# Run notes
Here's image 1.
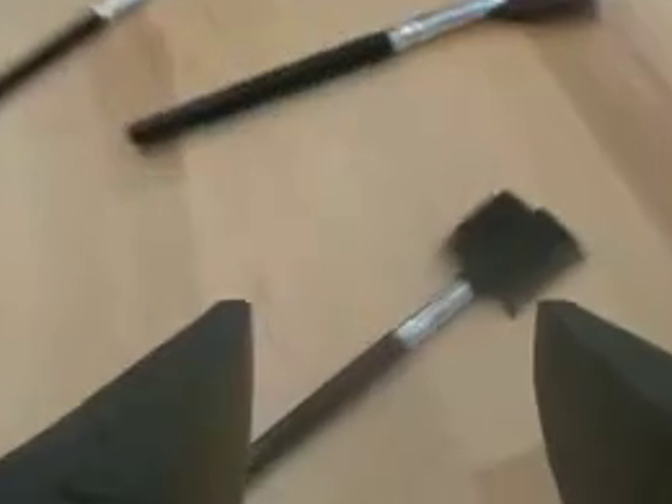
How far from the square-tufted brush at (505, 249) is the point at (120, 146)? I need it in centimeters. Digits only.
11.8

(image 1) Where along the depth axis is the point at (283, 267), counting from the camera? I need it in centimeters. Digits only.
21.3

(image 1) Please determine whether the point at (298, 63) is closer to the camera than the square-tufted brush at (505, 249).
no

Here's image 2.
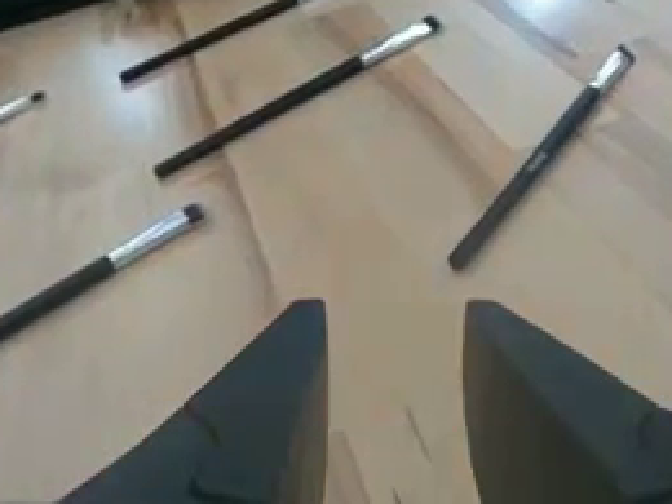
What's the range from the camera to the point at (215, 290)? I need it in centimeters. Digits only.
26.0

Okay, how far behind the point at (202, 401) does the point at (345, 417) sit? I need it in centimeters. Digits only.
13.4

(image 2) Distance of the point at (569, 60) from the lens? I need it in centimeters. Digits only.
33.2

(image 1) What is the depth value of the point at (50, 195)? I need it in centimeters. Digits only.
24.0

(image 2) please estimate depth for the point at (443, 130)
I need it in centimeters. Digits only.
30.8

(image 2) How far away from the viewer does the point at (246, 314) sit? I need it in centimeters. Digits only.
24.8

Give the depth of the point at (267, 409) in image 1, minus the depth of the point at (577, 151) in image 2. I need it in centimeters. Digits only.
-8.8

